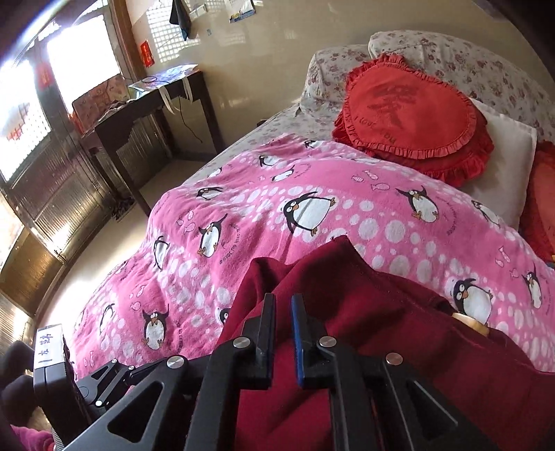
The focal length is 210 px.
Input: What's farther from the viewpoint: the pink penguin blanket located at (278, 180) or the spot at pixel (261, 359)?
Output: Looks like the pink penguin blanket located at (278, 180).
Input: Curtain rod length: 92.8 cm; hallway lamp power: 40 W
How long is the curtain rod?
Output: 92.8 cm
Input: How far away does the spot at pixel (152, 239) sit from the point where this was shot? Roughly is fine.
Output: I'd estimate 13in.
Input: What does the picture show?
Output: A black gripper is held over a dark red garment lying on a bed with a pink penguin-patterned blanket.
Input: What's the z-distance of the dark red garment located at (364, 288) from the camera? Roughly is fine.
Output: The depth is 6in.
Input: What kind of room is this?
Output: A bedroom
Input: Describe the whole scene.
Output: A bed is covered with a pink blanket printed with penguins, and a dark red garment is spread across it in front of a black two-fingered gripper. Pillows, including a red one with a ruffled edge, sit at the head of the bed. On the left, a dark table stands by a bright window.
